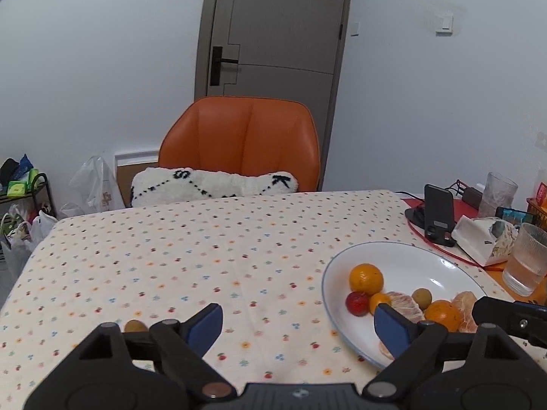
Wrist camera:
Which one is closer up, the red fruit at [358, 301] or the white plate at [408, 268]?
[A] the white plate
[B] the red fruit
B
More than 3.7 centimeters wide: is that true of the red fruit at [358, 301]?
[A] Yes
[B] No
B
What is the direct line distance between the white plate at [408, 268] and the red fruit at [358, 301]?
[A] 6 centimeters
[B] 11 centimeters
B
